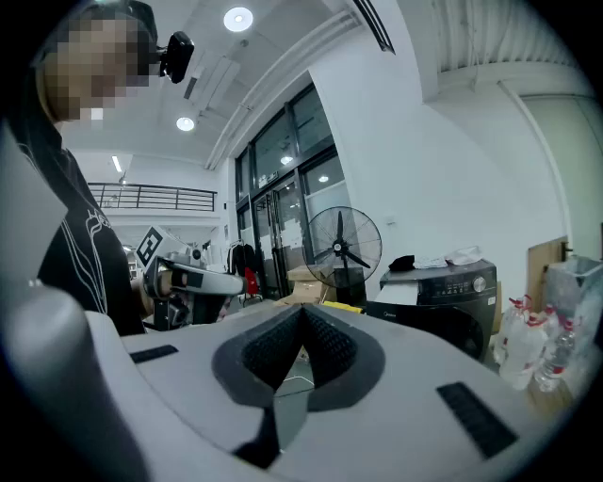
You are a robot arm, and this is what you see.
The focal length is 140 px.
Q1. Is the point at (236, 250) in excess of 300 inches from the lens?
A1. no

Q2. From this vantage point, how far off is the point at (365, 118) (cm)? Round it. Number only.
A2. 138

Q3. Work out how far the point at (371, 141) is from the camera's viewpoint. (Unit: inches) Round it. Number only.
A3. 54

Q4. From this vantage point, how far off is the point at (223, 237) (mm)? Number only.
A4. 4615

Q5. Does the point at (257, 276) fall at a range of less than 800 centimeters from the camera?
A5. yes

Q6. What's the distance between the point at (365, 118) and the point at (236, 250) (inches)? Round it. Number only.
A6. 140

